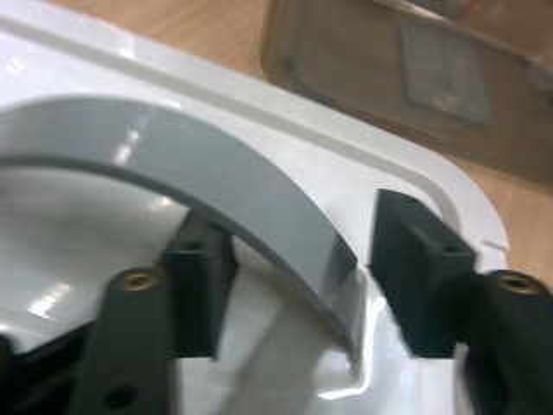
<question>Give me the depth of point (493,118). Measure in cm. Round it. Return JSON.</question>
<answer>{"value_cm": 21}</answer>
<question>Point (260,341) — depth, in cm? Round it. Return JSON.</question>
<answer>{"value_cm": 11}</answer>
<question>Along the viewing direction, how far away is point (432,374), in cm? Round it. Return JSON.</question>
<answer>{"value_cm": 11}</answer>
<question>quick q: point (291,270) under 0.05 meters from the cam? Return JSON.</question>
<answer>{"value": false}</answer>
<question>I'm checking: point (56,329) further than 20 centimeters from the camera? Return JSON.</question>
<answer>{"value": false}</answer>
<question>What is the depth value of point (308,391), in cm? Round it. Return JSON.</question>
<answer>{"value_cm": 10}</answer>
